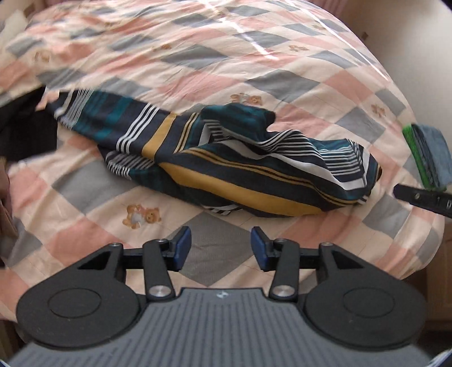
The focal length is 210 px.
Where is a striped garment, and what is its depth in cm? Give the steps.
Position in the image: (217, 158)
Opposite edges: (206, 207), (215, 105)
Apparent size = √((215 - 206)² + (207 - 105)²) = 102 px
True size ≈ 18.1 cm
Distance from the camera = focal length × true size / apparent size = 210 × 18.1 / 102 = 37.3 cm
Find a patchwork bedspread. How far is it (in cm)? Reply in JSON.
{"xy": [286, 58], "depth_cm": 58.8}
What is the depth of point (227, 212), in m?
0.364
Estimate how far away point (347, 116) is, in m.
0.519
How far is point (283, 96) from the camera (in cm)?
52.1
